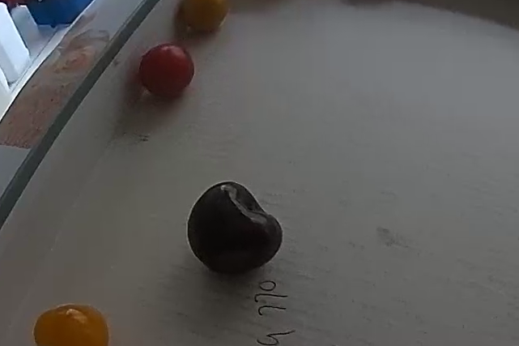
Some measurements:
Input: With respect to the camera, is the shallow white tray at [436, 108] moved farther or closer when it's brought to the small orange fruit at [72, 338]?
Output: closer
Input: Horizontal direction for moving the shallow white tray at [436, 108] to the small orange fruit at [72, 338]? (left/right)
Output: left
Input: Does the small orange fruit at [72, 338] need to move down or up in the image so that it reaches the shallow white tray at [436, 108]?
Output: up
